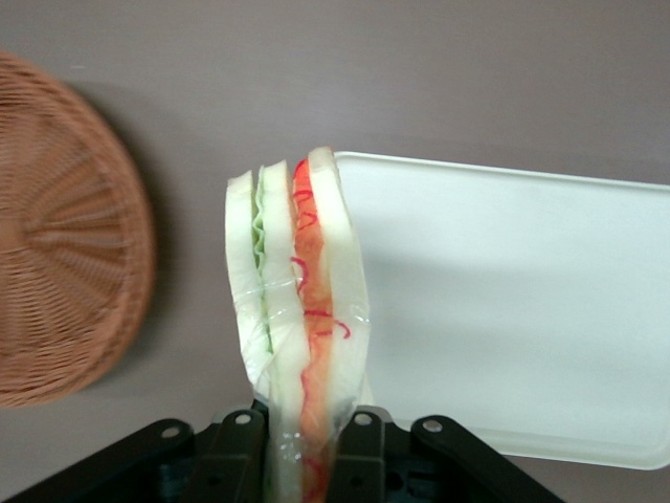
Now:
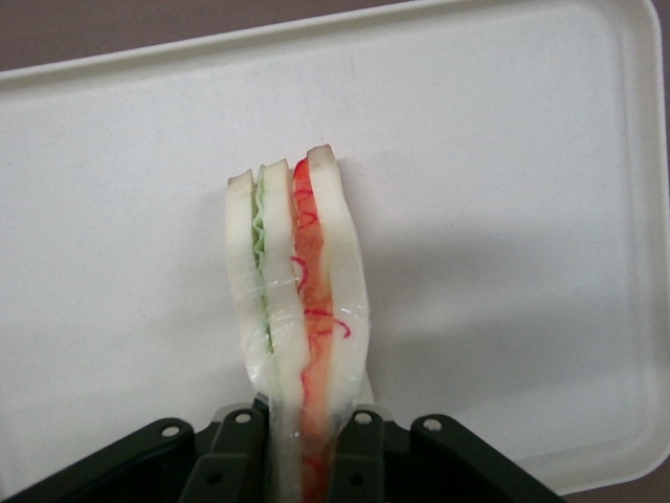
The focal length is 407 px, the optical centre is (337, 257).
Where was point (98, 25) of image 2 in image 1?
[449, 140]
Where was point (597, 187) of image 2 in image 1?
out of view
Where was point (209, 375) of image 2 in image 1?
[434, 338]
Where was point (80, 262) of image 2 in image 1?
[391, 257]
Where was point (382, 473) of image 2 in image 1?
on the gripper
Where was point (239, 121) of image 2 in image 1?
[503, 209]
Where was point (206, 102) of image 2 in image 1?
[490, 194]
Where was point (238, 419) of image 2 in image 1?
on the gripper
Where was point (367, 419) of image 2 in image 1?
on the gripper
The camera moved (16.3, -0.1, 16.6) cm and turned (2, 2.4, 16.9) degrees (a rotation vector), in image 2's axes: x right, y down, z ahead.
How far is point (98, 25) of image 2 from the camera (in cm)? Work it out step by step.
Match in image 1: (449, 140)
Lens distortion: small
With the camera's turn undone = (449, 140) rotated by (-2, -2.4, -16.9) degrees = (394, 132)
Shift in x = 394 - 98 = 296 px
Pixels from centre = 394 - 337 = 57 px
Depth = (focal length * move right - pixels from centre * move ahead) / shift = (407 * 16.3 - 57 * 16.6) / 296 = (6634.1 - 946.2) / 296 = 5687.9 / 296 = 19.2 cm
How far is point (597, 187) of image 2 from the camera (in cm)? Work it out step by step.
Match in image 1: out of view, so can't triangulate
Estimated depth: about 21.1 cm
